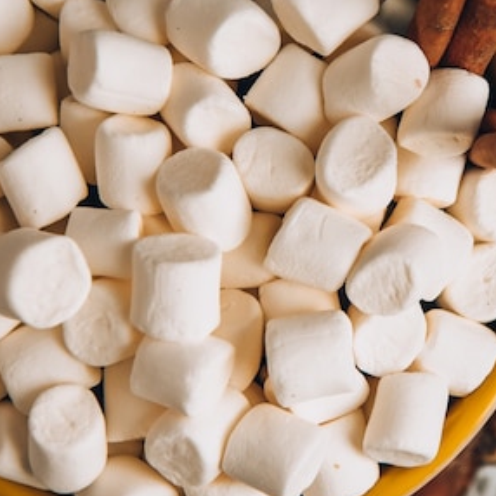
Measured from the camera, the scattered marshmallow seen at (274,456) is 24.0 cm away.
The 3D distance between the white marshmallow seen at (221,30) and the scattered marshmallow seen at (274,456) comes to 6.1 cm.
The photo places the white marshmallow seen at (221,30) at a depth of 23.9 cm.
